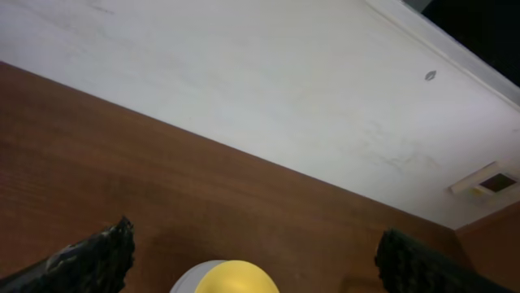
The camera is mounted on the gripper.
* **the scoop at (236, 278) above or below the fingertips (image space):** below
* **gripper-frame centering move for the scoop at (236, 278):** 3.1 centimeters to the left, 23.2 centimeters down
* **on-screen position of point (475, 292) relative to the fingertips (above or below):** below
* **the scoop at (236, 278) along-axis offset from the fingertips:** 16.1 centimeters
